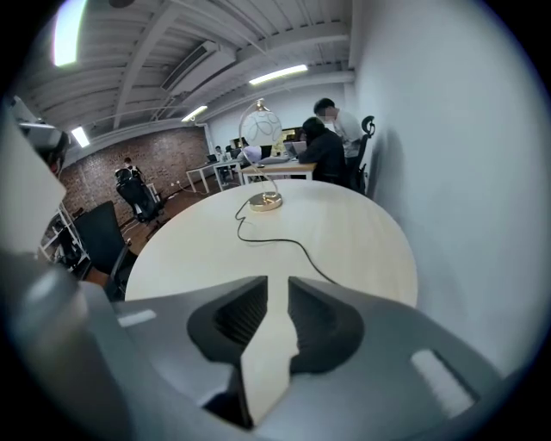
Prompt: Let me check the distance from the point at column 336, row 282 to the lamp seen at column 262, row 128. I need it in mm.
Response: They're about 457 millimetres apart.

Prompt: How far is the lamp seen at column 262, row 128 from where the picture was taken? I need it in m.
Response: Close to 0.362 metres.

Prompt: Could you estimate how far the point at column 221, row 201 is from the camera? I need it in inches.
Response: Its depth is about 26.9 inches.

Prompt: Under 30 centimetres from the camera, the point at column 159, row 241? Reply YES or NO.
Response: NO

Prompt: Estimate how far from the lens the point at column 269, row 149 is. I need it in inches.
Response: It's 98.3 inches away.

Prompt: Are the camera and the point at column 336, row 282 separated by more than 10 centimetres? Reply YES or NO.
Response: YES

